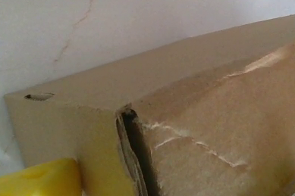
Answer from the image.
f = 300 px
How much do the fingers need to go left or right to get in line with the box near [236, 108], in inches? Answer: right 0.4 inches
